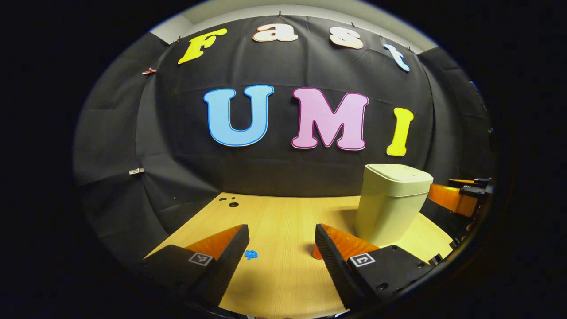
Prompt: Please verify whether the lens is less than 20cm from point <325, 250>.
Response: yes

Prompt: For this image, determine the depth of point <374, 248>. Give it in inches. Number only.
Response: 3.1

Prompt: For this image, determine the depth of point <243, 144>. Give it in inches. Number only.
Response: 24.8

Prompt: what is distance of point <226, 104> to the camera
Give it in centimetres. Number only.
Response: 56.4

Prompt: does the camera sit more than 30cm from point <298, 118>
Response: yes

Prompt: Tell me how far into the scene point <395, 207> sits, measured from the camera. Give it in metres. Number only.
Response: 0.280

